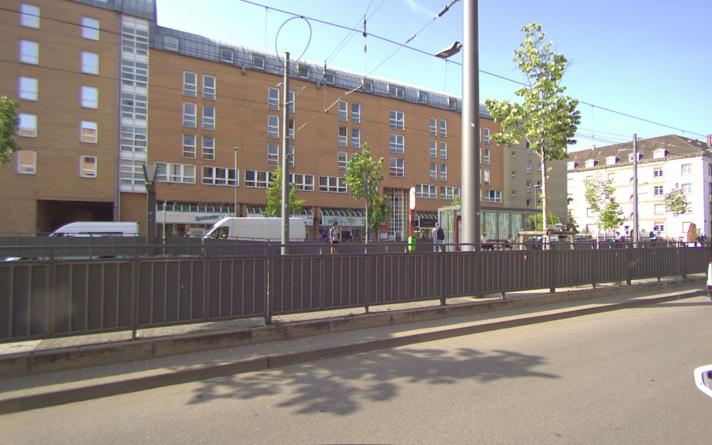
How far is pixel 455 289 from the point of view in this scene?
611 cm

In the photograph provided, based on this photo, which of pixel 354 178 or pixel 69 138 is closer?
pixel 354 178

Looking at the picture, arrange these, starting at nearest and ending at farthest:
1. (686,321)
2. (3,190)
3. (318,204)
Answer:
(686,321) < (3,190) < (318,204)

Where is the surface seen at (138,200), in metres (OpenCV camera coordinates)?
(-19.40, -2.06, 32.08)

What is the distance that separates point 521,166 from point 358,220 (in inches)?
1090

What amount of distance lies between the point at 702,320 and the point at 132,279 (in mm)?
8703

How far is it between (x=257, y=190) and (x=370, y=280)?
108 ft

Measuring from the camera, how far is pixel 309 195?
38.7m

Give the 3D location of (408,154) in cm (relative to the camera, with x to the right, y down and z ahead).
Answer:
(614, -836, 4478)

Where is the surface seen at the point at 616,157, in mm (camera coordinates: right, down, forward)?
(50649, -12794, 71706)

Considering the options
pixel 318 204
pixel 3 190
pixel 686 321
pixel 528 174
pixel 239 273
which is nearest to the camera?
pixel 239 273

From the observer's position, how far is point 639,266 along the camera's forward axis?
8.96 metres

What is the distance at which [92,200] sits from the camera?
104 ft

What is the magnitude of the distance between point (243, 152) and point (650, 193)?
235ft

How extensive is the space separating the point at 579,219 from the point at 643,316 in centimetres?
8084

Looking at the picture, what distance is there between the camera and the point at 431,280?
19.0 feet

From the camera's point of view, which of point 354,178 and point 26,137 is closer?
point 354,178

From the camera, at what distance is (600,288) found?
7923mm

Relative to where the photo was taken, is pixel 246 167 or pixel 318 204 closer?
pixel 246 167

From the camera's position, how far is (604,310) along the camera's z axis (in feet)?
22.4

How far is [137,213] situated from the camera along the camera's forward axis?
3209cm

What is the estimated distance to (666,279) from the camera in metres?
9.39

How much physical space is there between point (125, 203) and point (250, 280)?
3328 centimetres
